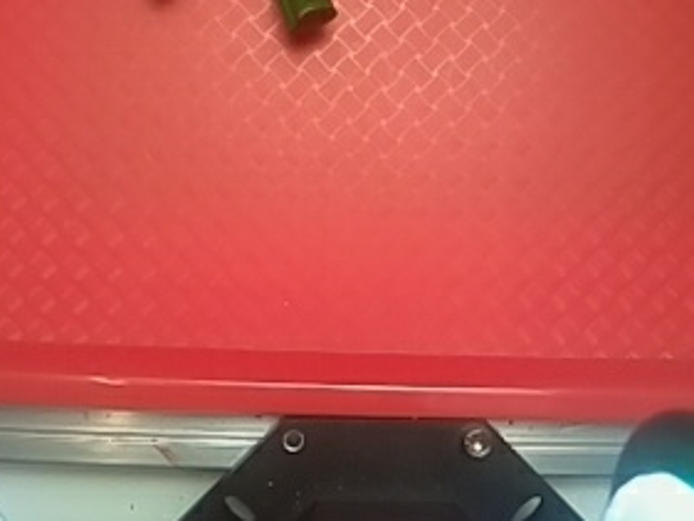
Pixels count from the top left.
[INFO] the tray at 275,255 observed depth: 284 millimetres.
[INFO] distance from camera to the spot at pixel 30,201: 277 millimetres.
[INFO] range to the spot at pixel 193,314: 282 millimetres.
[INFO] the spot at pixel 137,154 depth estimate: 280 millimetres.
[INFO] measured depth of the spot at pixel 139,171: 280 millimetres.
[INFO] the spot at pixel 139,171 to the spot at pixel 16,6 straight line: 76 millimetres.
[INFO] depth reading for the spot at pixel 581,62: 294 millimetres.
